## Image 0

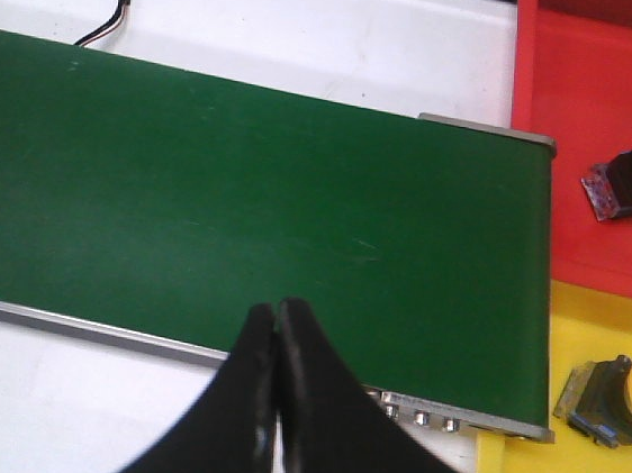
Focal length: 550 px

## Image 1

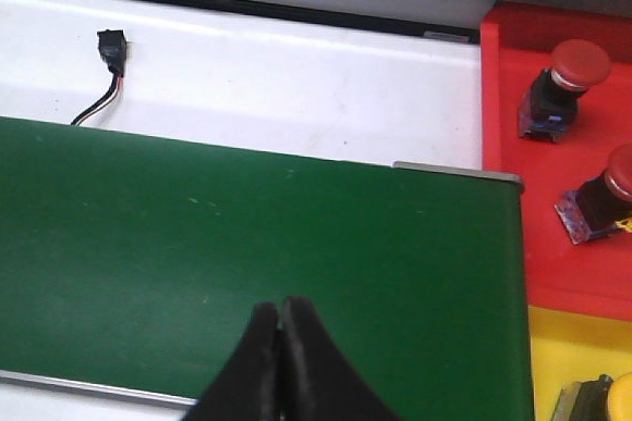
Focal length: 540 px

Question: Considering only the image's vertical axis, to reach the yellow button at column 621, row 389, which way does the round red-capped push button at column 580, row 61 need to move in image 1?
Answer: Down.

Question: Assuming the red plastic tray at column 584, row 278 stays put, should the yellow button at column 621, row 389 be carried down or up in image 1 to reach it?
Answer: Up.

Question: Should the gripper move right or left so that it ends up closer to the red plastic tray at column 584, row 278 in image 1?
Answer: Right.

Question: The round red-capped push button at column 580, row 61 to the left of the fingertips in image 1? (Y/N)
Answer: N.

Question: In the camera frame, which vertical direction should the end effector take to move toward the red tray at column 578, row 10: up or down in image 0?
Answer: Up.

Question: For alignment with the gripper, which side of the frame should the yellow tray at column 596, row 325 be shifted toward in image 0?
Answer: Left.

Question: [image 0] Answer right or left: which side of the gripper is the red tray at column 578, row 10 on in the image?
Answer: Right.

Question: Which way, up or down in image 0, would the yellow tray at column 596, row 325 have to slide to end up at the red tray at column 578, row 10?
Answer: Up.

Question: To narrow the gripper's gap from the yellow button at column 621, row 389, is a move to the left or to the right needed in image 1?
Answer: Right.

